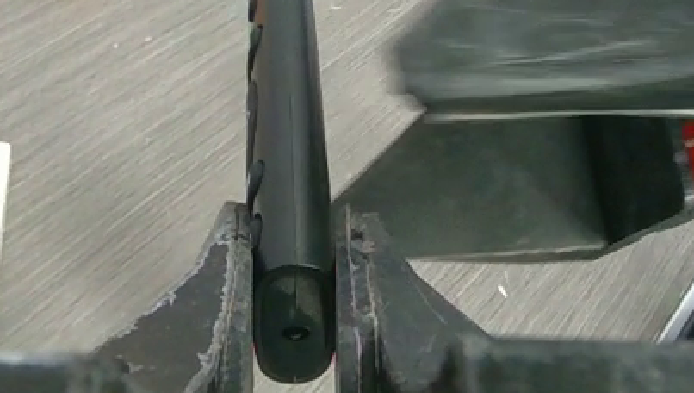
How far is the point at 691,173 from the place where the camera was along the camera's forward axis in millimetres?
174

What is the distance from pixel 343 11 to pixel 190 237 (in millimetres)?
216

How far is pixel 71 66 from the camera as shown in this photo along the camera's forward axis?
451mm

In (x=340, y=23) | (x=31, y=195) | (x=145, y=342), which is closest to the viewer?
(x=145, y=342)

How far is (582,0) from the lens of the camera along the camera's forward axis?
107 mm

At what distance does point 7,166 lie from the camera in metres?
0.389

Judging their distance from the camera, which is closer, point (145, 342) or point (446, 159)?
point (145, 342)

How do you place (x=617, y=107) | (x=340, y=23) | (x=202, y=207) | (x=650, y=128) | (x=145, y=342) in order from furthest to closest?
(x=340, y=23), (x=202, y=207), (x=650, y=128), (x=617, y=107), (x=145, y=342)

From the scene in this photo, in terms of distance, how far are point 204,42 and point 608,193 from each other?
0.350m

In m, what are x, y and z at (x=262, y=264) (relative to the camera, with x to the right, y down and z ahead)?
(-0.013, 0.010, 0.112)

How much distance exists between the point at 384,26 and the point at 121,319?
0.945 feet

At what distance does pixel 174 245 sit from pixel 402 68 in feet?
1.134

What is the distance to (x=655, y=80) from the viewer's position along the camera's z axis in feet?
0.336

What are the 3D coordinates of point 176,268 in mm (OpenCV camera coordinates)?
(-97, 40, 421)

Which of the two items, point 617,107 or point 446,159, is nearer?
point 617,107

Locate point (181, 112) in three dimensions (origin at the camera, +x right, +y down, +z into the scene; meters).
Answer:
(-0.105, -0.053, 0.464)

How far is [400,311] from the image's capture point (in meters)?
0.092

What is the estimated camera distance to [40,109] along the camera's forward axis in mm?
433

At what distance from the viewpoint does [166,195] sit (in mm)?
438

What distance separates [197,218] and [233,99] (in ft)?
0.291

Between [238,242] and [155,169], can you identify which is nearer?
[238,242]

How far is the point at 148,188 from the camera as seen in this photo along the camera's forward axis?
0.436 meters

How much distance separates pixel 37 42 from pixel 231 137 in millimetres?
135
